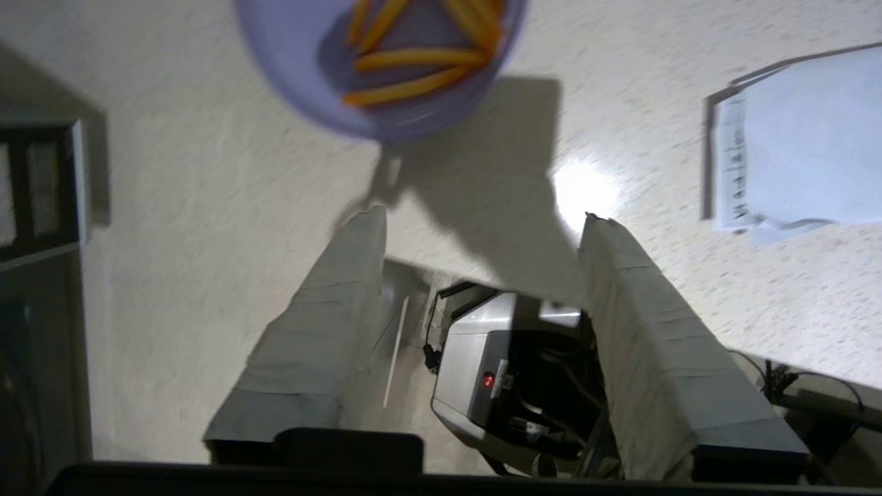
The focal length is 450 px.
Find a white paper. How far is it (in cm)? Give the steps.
Position in the image: (799, 138)
Endpoints: (792, 59), (792, 235)
Size in pixels = 235 − 59 = 176 px
Real size ≈ 11.2 cm
Distance from the camera = focal length × real size / size in pixels = 450 × 11.2 / 176 = 28.6 cm
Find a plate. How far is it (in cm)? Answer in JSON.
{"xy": [313, 78], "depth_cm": 32.1}
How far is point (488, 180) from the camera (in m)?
0.330
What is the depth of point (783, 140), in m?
0.278
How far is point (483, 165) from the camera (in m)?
0.328
